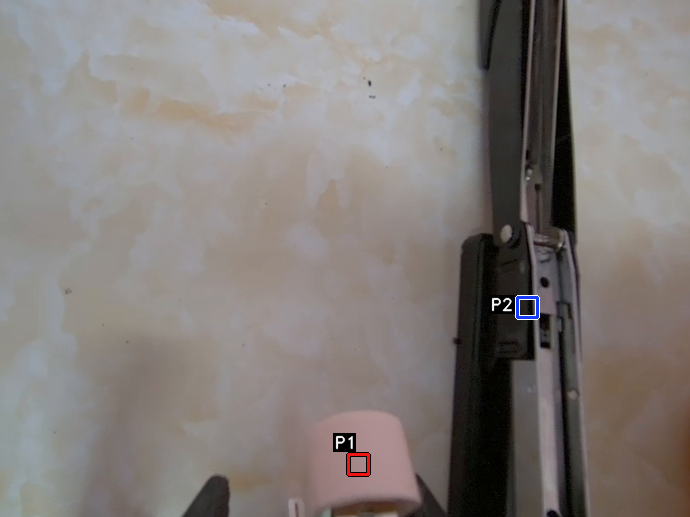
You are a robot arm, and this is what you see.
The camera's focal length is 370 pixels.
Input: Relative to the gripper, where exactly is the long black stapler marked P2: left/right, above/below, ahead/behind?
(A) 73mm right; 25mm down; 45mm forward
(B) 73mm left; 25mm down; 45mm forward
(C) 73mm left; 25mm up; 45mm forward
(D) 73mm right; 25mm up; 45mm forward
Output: D
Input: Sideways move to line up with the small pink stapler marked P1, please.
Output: 10mm right
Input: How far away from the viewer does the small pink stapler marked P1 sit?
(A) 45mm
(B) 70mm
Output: B
